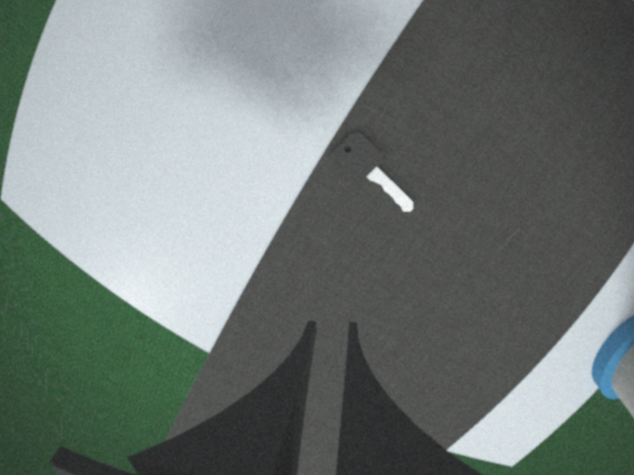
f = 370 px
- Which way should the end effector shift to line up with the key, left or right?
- Right, that's it.
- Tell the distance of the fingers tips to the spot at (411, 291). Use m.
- Looks like 0.125 meters.
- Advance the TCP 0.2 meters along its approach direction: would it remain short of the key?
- no
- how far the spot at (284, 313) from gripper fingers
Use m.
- Close to 0.132 meters.
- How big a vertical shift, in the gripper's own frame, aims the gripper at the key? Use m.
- Move 0.034 meters up.
